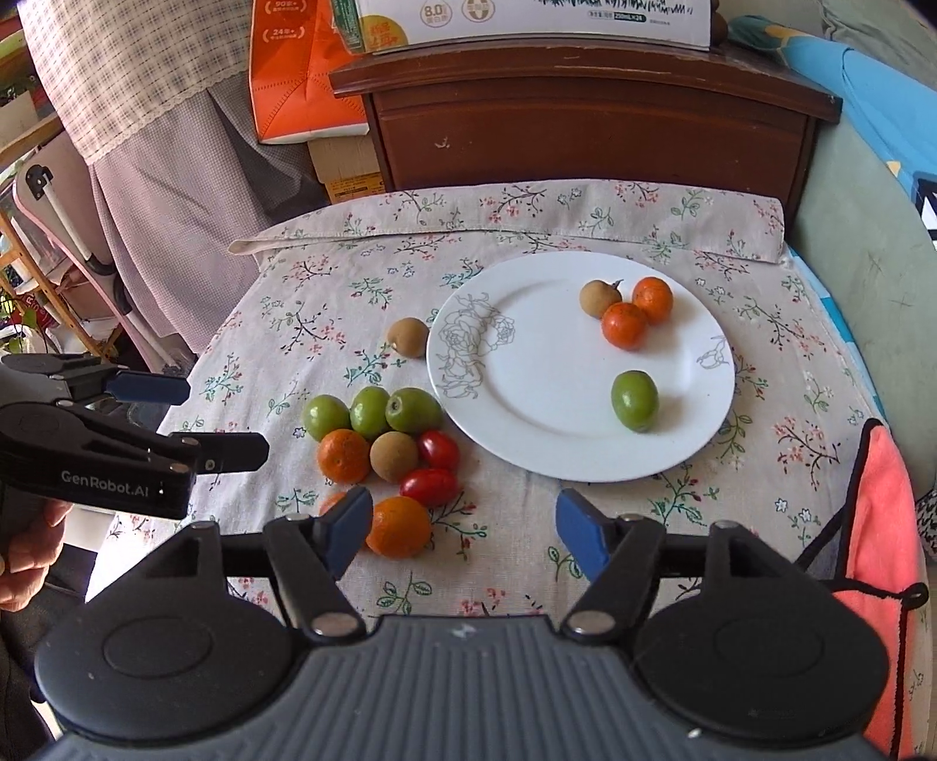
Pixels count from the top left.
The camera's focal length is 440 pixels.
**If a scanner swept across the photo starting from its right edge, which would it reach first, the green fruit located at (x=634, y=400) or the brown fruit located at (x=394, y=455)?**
the green fruit

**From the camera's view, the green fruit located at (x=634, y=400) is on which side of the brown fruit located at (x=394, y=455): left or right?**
right

